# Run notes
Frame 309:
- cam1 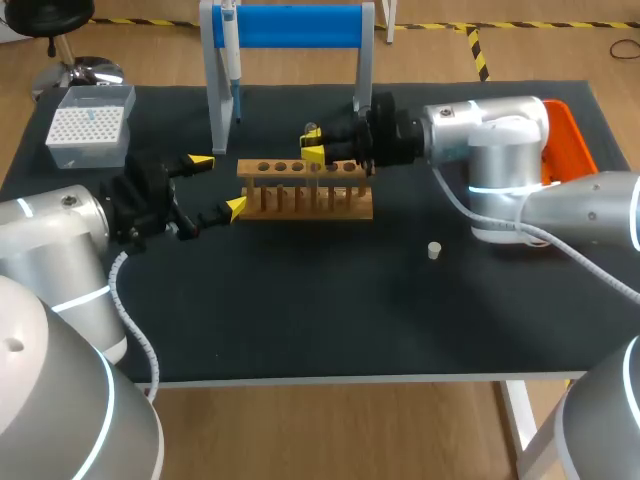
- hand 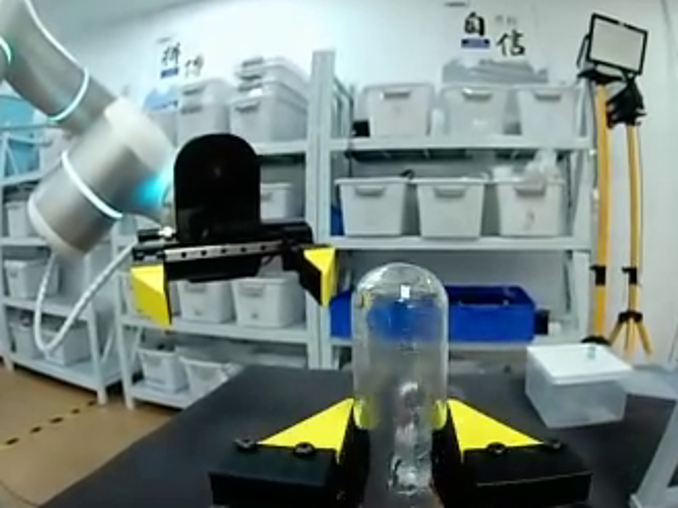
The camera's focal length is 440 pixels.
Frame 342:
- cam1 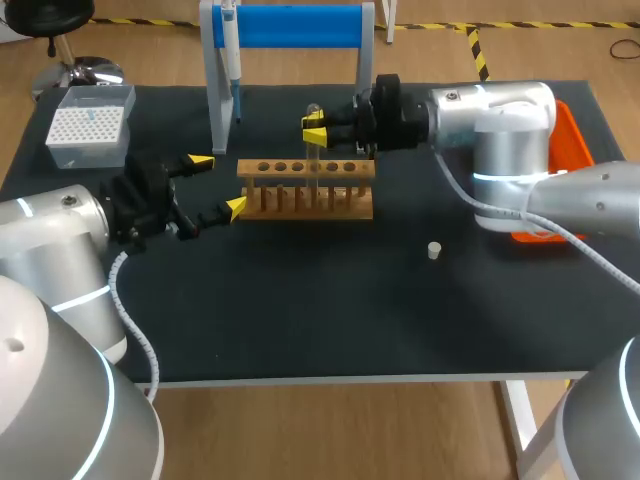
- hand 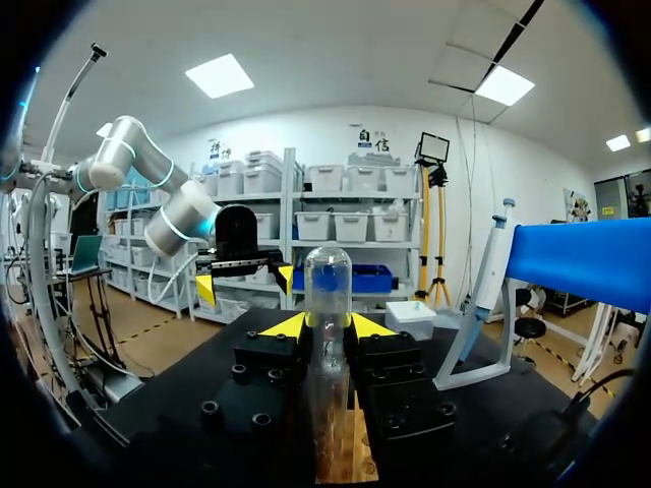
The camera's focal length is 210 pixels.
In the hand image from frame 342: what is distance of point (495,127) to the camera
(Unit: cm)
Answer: 212 cm
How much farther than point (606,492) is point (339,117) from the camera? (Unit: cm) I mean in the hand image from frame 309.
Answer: 179 cm
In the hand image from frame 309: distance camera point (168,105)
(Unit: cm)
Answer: 264 cm
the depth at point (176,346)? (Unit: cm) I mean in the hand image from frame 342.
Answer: 137 cm
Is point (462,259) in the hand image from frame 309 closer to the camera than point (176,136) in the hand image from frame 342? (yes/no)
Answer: yes
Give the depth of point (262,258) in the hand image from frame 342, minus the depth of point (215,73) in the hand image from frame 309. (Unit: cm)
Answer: -225 cm
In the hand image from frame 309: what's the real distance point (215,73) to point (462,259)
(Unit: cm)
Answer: 191 cm
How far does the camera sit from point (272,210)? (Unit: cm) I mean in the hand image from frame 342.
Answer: 232 cm
